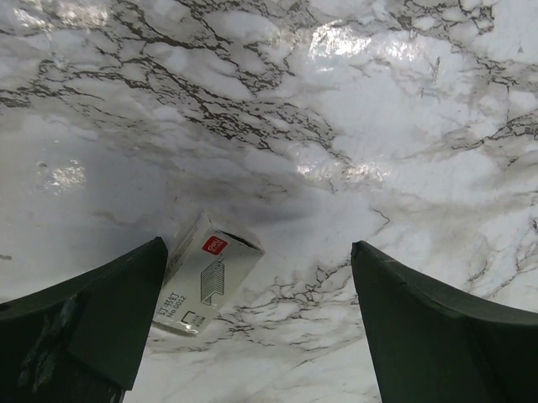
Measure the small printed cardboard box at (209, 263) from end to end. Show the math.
Real span ≈ 6.1 cm
Edges: (160, 328), (239, 225)
Span in pixels = √((239 - 160)² + (328 - 225)²) = 130 px
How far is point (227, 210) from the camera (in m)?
0.154
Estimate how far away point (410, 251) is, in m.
0.200
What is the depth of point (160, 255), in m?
0.142
